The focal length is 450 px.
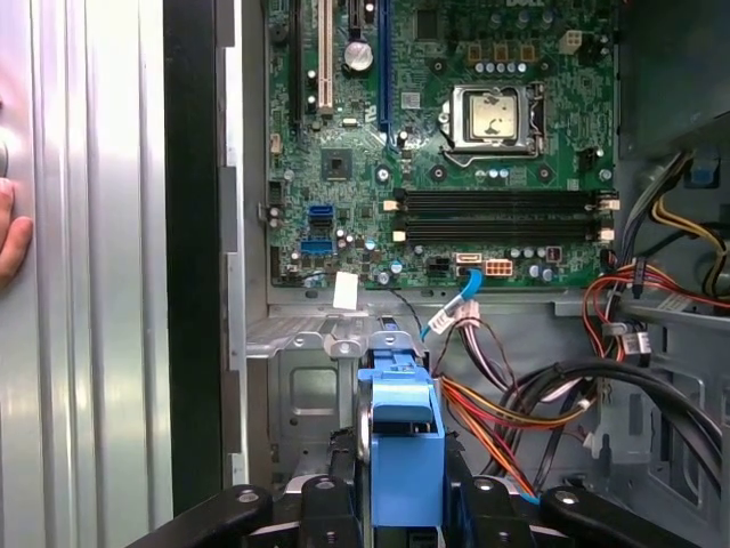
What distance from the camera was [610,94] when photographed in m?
0.317

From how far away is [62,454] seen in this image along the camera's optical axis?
1.107ft

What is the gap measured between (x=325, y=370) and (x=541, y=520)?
9.51 inches

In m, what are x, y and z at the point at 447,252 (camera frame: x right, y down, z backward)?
(0.058, -0.019, -0.317)

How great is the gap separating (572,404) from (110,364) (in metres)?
0.345

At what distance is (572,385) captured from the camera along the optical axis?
312mm

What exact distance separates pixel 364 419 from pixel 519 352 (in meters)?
0.226

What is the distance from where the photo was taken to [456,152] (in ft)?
1.034

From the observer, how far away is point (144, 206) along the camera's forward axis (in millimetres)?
335

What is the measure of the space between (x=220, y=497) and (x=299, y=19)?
31.1cm

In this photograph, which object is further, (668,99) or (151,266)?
(151,266)

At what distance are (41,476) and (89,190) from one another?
219 mm

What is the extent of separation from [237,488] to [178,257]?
0.088 m

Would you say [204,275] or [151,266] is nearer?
[204,275]

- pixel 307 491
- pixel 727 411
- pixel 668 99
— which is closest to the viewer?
pixel 307 491

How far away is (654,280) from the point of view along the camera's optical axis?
283 mm

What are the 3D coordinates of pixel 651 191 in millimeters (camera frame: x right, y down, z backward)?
(196, -60, -305)

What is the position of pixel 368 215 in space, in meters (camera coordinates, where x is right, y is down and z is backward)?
(0.003, -0.045, -0.316)

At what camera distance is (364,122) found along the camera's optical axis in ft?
1.037

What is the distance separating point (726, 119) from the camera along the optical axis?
0.240m

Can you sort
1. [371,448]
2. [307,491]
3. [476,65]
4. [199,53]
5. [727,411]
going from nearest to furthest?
1. [307,491]
2. [371,448]
3. [199,53]
4. [727,411]
5. [476,65]

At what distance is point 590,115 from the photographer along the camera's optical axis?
31.8cm
